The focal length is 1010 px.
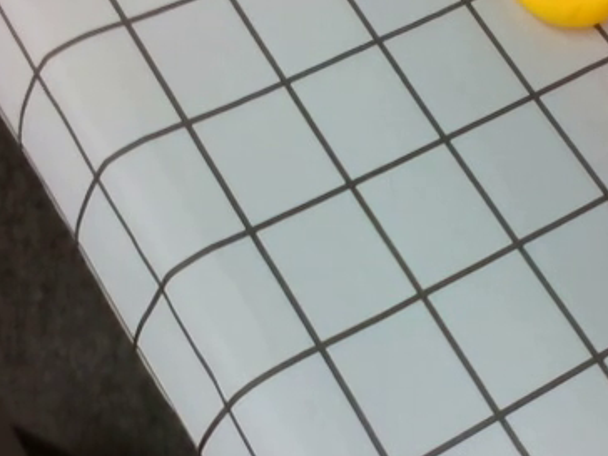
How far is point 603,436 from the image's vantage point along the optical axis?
32.9cm

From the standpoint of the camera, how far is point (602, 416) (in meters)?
0.332

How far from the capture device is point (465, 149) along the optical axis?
37.3cm

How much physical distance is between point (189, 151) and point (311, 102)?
0.049 m

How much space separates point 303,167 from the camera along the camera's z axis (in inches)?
14.49

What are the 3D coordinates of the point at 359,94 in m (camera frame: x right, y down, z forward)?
(0.021, -0.050, 0.381)

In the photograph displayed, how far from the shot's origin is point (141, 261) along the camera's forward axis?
366 millimetres

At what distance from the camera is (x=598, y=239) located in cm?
35.9

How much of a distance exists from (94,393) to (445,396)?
0.677 meters

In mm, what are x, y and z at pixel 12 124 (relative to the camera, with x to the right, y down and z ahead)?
(-114, -40, 408)

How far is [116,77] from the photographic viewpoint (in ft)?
1.255

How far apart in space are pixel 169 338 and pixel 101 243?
48mm

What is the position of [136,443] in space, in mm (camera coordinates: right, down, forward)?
(-154, 199, 940)

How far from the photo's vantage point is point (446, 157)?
14.61 inches

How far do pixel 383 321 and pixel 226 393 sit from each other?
0.192ft

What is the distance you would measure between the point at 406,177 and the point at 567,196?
5.9cm

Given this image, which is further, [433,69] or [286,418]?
[433,69]

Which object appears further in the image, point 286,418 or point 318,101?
point 318,101

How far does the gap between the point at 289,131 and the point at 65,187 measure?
0.088 m

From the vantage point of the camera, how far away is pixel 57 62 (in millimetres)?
389
